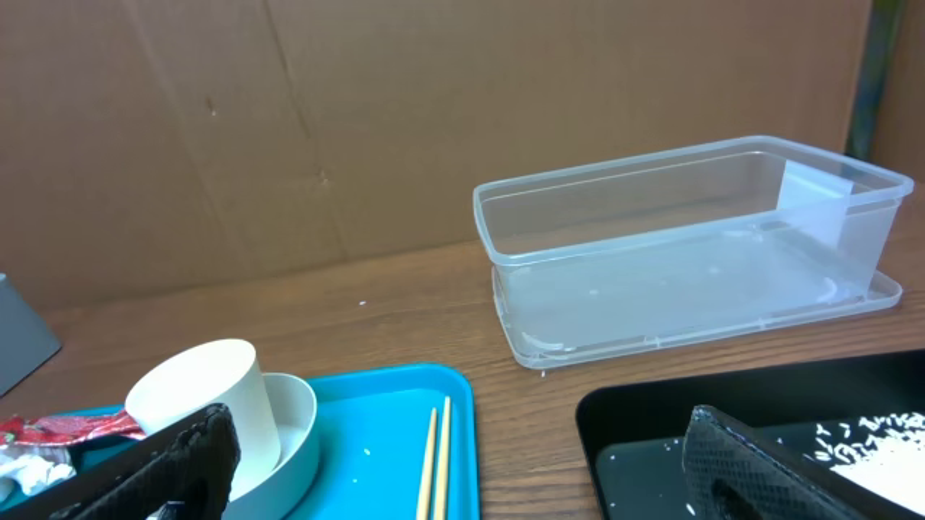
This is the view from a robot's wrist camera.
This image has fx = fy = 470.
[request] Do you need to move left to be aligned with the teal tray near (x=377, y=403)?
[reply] Yep
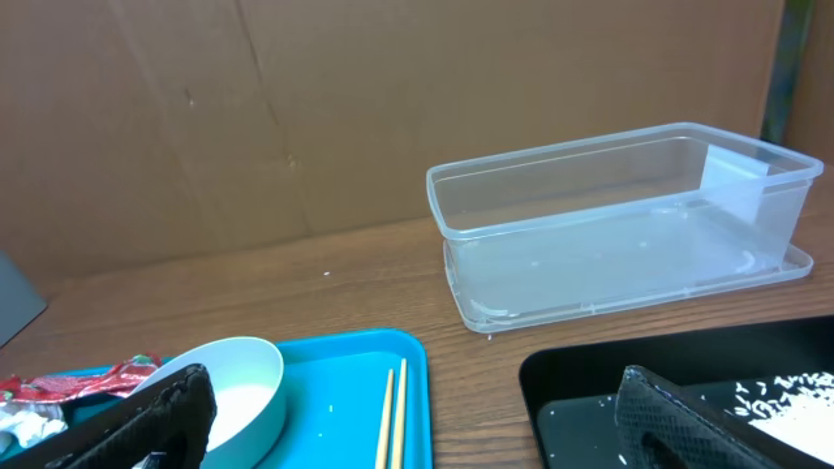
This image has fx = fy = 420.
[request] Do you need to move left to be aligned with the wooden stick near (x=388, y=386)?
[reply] Yep
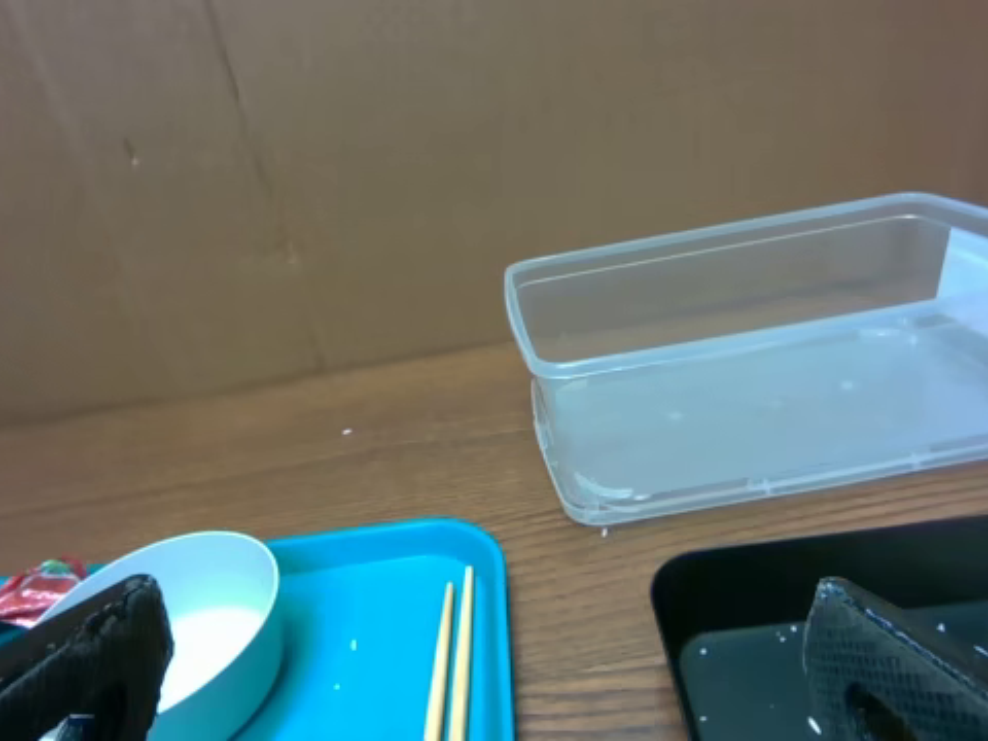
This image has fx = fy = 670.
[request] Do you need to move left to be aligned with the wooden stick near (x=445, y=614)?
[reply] Yep
